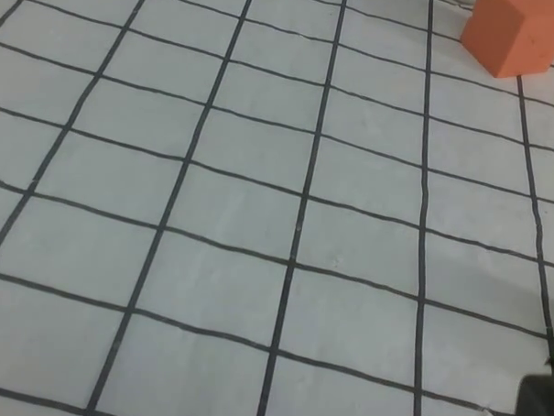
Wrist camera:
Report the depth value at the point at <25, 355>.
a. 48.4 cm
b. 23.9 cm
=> b.
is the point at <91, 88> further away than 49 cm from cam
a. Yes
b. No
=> b.
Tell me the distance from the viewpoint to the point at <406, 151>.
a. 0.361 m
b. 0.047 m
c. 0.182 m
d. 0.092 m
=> a.
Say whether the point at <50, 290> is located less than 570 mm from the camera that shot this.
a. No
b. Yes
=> b.
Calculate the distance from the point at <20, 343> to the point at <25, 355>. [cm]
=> 0.5 cm
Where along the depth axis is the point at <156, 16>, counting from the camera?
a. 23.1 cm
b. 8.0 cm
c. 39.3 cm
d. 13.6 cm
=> c.
